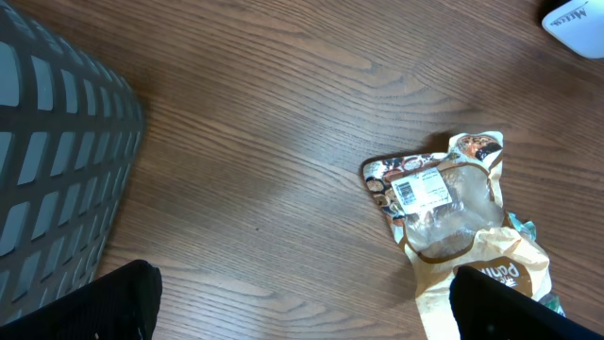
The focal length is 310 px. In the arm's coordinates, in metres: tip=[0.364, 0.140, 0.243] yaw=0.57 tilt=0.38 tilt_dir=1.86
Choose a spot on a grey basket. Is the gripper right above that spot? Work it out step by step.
Grey basket: pixel (72, 119)
Where the gripper would land: (277, 179)
Offset right in the image ≈ -0.120 m
Offset up in the image ≈ 0.053 m
Image right, in the arm's axes = (cos(yaw), sin(yaw)) = (cos(0.57), sin(0.57)) = (0.842, 0.540)
Image up, in the arm's axes = (-sin(yaw), cos(yaw)) = (-0.540, 0.842)
Move = offset right × image right + offset up × image up = -0.120 × (0.842, 0.540) + 0.053 × (-0.540, 0.842) = (-0.130, -0.020) m
New position = tip + move = (0.364, 0.140) + (-0.130, -0.020) = (0.234, 0.120) m
Length of the move = √((-0.130)² + (-0.020)²) = 0.132 m
Lined up (within 0.02 m)? 0.132 ≥ 0.02, so no
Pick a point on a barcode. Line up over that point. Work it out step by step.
Barcode: pixel (406, 192)
Where the gripper would land: (277, 179)
Offset right in the image ≈ 0.134 m
Offset up in the image ≈ -0.008 m
Image right, in the arm's axes = (cos(yaw), sin(yaw)) = (cos(0.57), sin(0.57)) = (0.842, 0.540)
Image up, in the arm's axes = (-sin(yaw), cos(yaw)) = (-0.540, 0.842)
Move = offset right × image right + offset up × image up = 0.134 × (0.842, 0.540) + (-0.008) × (-0.540, 0.842) = (0.117, 0.066) m
New position = tip + move = (0.364, 0.140) + (0.117, 0.066) = (0.481, 0.206) m
Length of the move = √(0.117² + 0.066²) = 0.134 m
Lined up already (within 0.02 m)? 0.134 ≥ 0.02, so no
